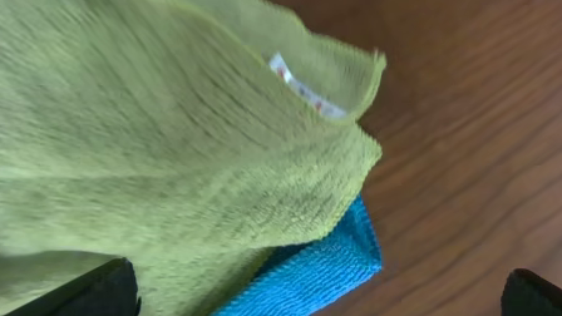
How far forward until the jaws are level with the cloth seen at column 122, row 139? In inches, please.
2.3 inches
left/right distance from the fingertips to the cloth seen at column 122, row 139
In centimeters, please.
6.9 centimeters to the left
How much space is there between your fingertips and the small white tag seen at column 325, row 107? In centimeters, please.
7.7 centimeters
